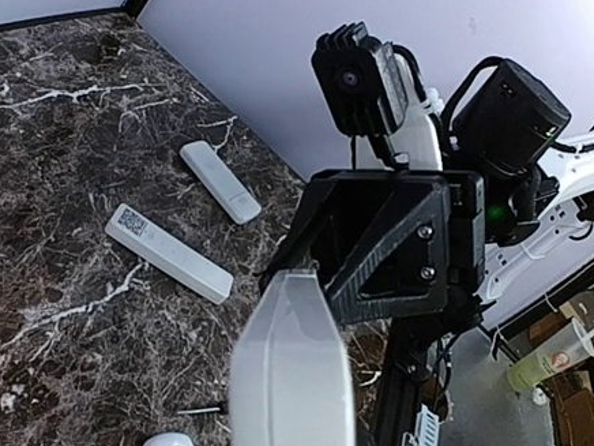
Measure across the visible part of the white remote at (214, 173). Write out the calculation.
Real size ≈ 13.5 cm
Endpoints: (189, 143), (251, 219)
Size in the image = sqrt((251 - 189)^2 + (219 - 143)^2) = 98 px
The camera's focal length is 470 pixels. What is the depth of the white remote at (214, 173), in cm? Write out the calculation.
Depth = focal length * real size / size in the image = 470 * 13.5 / 98 = 64.7 cm
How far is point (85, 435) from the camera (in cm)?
30.6
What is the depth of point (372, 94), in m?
0.223
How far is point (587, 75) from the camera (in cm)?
67.1
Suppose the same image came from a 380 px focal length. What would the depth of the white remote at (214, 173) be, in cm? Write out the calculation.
Depth = focal length * real size / size in the image = 380 * 13.5 / 98 = 52.3 cm
